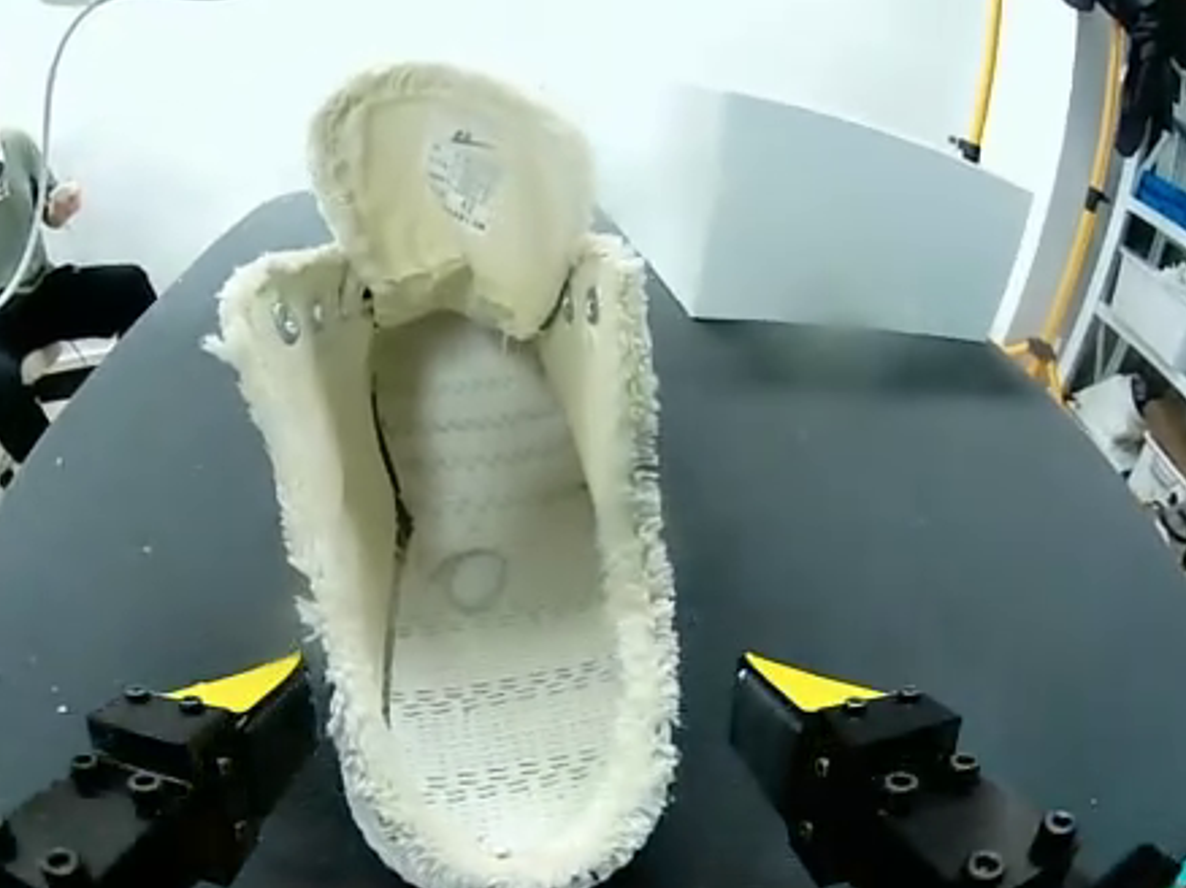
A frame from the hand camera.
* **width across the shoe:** 3.1 in
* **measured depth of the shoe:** 6.9 in
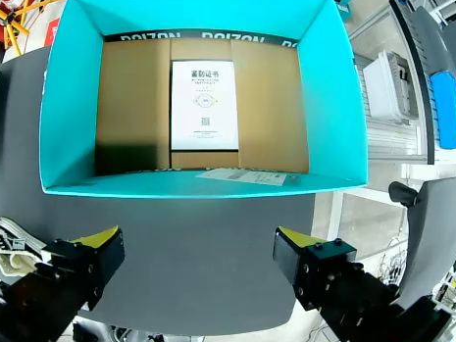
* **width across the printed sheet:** 4.5 in
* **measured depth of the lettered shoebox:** 10.1 in
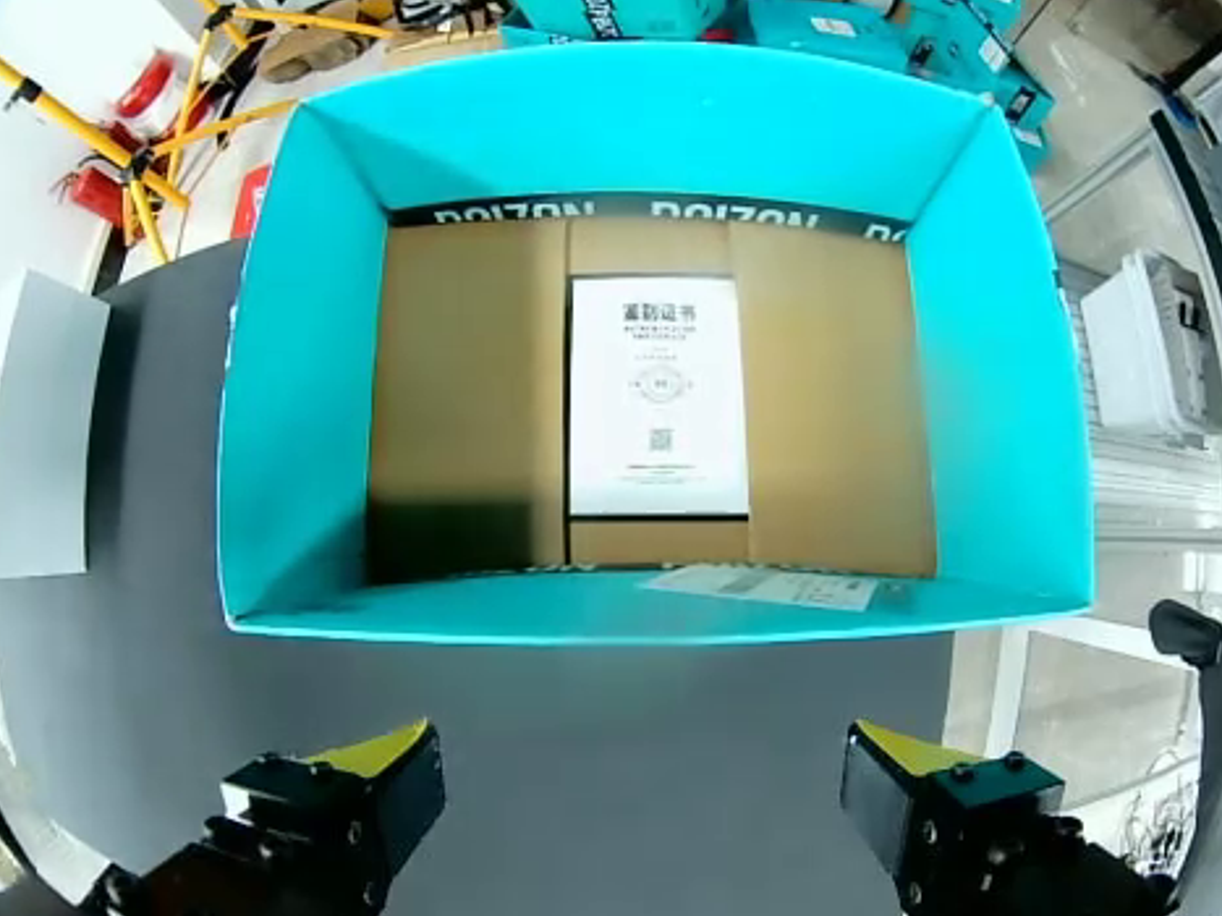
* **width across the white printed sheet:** 4.4 in
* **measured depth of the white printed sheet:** 13.7 in
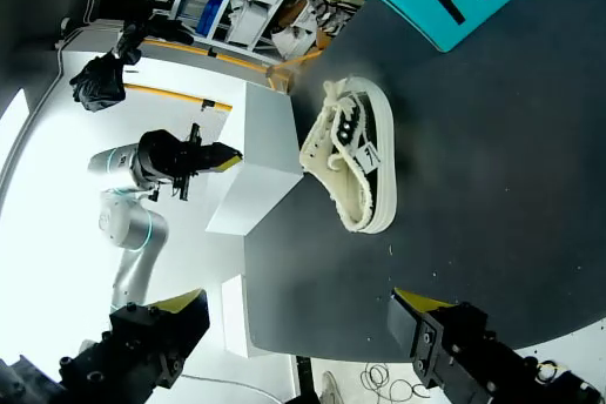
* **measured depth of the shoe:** 11.6 in
